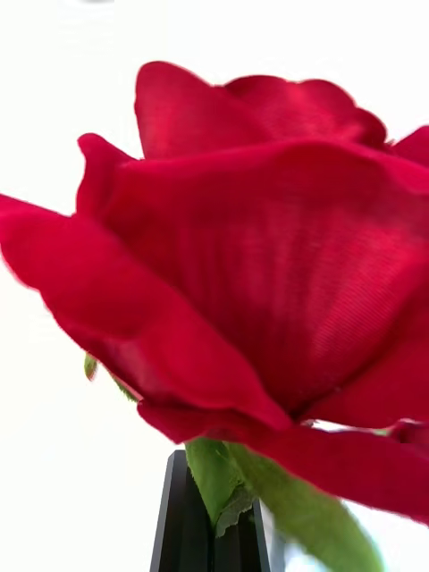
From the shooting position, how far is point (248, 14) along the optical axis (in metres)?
0.21

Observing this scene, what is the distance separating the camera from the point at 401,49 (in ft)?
0.76

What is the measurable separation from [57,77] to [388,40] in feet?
0.69

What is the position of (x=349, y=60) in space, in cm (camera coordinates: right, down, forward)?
(9.0, -14.8, 22.7)

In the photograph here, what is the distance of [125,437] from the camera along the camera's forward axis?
0.22 meters

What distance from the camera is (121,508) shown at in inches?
8.92

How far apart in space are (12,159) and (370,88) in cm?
22.9

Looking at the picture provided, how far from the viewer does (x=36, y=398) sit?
210 mm

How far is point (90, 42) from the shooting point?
0.647 ft

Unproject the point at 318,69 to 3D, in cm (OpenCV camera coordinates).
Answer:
(6.8, -14.0, 22.4)

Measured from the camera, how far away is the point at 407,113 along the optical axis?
23.7cm

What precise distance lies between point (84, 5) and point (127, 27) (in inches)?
0.97

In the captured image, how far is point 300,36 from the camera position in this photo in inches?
8.64

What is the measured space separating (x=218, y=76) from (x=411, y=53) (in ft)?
0.45

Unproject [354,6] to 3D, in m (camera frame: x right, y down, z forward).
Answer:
(0.091, -0.180, 0.223)

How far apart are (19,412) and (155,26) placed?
243 mm

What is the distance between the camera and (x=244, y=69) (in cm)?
21.5

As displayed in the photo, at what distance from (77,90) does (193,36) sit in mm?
77
